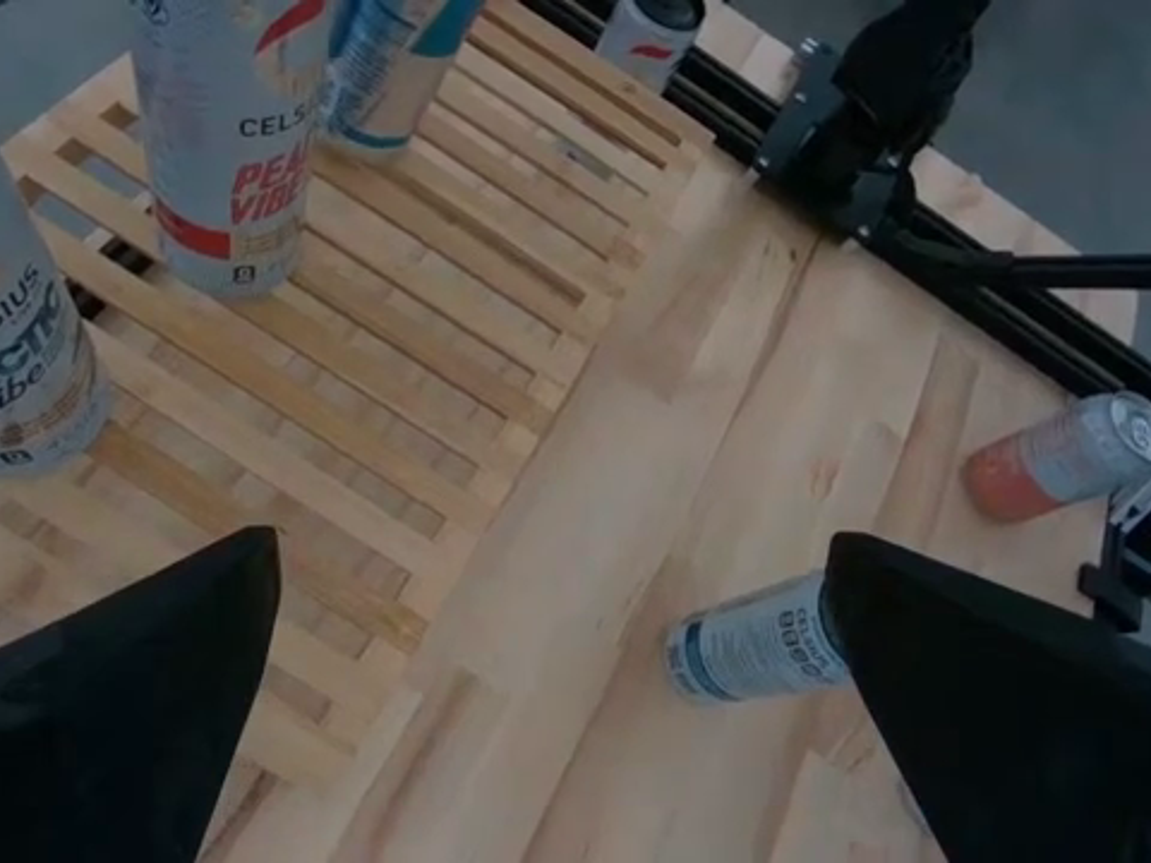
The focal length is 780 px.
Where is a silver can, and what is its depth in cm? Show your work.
Location: (751, 648)
Endpoints: (738, 598), (765, 694)
Apparent size = √((765 - 738)² + (694 - 598)²) = 100 px
Actual size ≈ 5.2 cm
Distance = focal length × actual size / apparent size = 780 × 5.2 / 100 = 40.6 cm
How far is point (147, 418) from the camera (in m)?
0.295
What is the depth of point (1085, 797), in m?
0.068
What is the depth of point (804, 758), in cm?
50.1
